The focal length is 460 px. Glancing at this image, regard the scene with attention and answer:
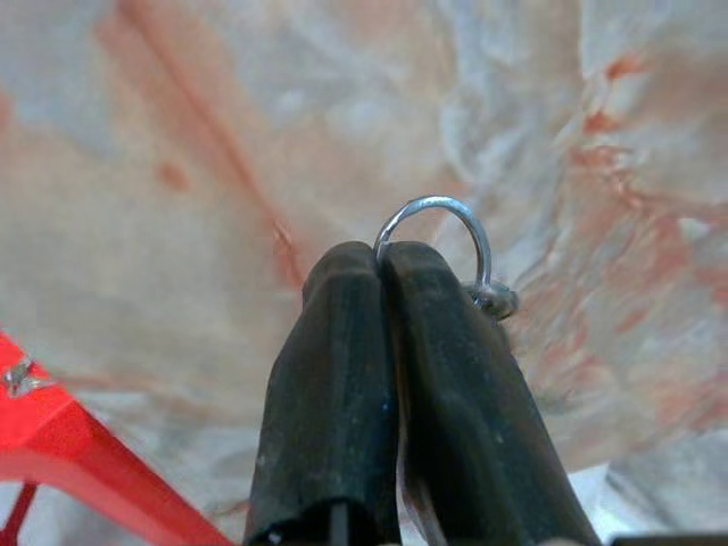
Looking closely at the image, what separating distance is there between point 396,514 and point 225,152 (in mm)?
162

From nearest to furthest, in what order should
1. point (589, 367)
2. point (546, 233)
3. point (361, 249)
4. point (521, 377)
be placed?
point (521, 377), point (361, 249), point (546, 233), point (589, 367)

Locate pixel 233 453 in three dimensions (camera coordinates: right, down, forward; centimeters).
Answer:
(-7.5, 10.9, 26.1)

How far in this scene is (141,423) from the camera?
232mm

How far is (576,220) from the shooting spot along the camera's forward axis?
0.277 meters

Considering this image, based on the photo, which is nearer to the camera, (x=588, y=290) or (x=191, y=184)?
(x=191, y=184)

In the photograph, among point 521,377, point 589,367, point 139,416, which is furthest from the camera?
point 589,367

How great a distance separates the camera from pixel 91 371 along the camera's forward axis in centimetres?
20.2

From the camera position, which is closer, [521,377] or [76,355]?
[521,377]

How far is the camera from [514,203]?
251mm

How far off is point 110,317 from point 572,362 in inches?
12.26

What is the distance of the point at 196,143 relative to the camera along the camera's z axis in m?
0.181

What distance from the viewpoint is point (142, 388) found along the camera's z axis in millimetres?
218

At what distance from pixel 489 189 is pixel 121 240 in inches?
6.96

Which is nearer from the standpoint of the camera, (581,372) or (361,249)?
(361,249)

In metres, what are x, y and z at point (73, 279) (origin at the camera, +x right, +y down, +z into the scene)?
(-0.116, 0.006, 0.181)

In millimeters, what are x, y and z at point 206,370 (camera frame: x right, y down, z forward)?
(-79, 53, 228)

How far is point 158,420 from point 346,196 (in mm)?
151

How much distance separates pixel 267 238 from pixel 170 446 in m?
0.134

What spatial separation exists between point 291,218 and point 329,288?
0.476 feet

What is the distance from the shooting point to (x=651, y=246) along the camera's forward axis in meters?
0.302

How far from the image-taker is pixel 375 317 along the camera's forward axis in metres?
0.065

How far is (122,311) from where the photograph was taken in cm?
19.7
